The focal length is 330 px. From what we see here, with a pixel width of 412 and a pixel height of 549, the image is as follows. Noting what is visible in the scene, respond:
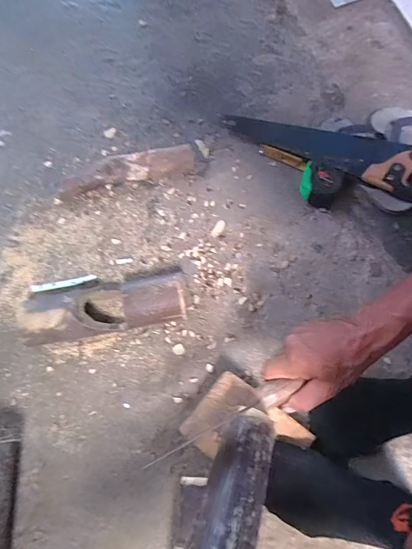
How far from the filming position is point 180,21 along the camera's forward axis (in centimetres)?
85.0

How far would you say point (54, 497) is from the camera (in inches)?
19.24

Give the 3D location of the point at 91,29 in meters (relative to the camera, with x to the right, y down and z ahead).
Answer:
(-0.292, -0.625, 0.852)

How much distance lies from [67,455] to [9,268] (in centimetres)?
35.3

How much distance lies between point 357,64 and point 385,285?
0.518 metres

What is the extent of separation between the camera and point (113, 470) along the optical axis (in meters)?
0.501

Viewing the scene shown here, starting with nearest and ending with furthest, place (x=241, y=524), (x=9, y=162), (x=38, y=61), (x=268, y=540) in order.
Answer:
(x=241, y=524), (x=268, y=540), (x=9, y=162), (x=38, y=61)

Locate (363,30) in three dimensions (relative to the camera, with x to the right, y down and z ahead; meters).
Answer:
(0.371, -0.574, 0.785)

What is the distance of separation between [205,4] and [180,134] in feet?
1.332

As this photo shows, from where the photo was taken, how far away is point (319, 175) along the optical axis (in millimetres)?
630

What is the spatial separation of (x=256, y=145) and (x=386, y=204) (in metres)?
0.282

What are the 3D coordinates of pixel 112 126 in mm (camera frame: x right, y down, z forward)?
(-208, -331, 745)

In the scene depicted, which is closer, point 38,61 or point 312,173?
point 312,173

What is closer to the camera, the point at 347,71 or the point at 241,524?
the point at 241,524

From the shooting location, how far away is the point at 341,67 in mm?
755

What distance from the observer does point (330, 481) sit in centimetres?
42.4

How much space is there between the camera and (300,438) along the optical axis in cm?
47.6

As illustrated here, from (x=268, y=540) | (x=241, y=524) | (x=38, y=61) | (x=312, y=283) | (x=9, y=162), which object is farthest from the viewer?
(x=38, y=61)

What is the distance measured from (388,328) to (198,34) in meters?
0.846

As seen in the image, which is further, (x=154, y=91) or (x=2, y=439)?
(x=154, y=91)

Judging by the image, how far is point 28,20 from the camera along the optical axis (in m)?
0.838

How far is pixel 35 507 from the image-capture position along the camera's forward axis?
0.484 metres

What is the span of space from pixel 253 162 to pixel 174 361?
432mm
